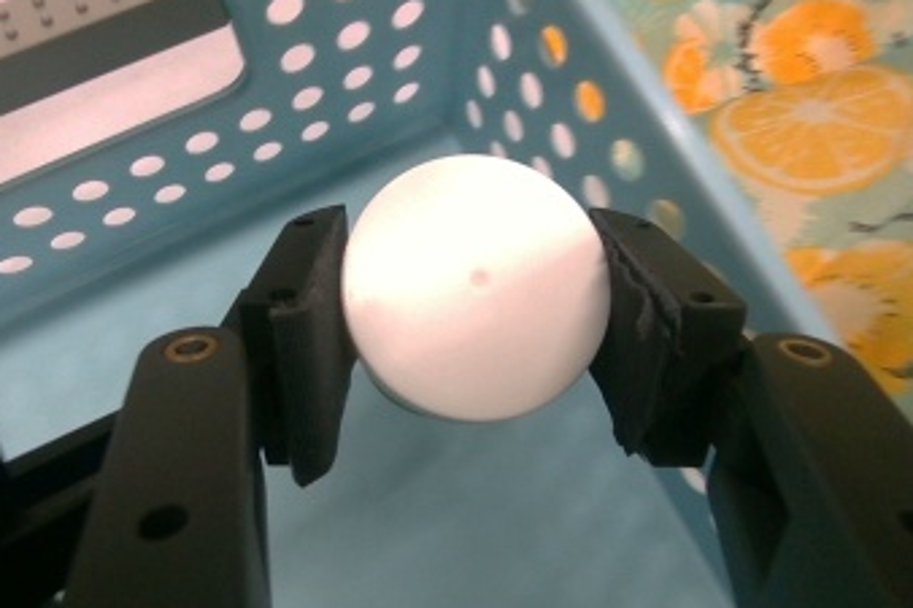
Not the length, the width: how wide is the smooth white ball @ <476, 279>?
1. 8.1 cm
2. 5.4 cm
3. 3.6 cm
3
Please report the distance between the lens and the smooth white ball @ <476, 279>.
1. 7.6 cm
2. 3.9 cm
1
